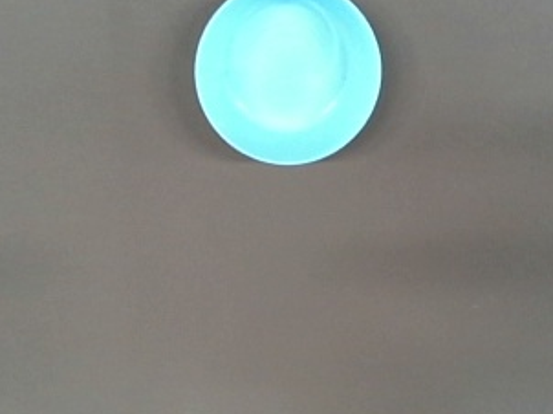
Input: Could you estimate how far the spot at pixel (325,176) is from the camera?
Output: About 52.7 cm.
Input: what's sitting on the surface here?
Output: A light blue bowl is sitting on the surface.
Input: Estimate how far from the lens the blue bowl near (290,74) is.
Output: I'd say 50.0 cm.
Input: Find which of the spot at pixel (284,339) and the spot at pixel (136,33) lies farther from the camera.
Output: I'd go with the spot at pixel (284,339).
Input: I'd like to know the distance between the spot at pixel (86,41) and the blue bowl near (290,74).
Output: Somewhere around 14.2 cm.
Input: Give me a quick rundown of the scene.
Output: A round, light blue bowl is seen from above, partly cut off by the top edge of the photo. It looks empty and sits on a plain grey-brown surface. Nothing else is clearly in view.
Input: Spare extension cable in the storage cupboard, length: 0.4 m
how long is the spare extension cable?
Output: The spare extension cable is 0.4 m long.
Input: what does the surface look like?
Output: It's a plain, grey-brown surface with some soft shading.
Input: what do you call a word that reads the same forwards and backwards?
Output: It's called a palindrome.
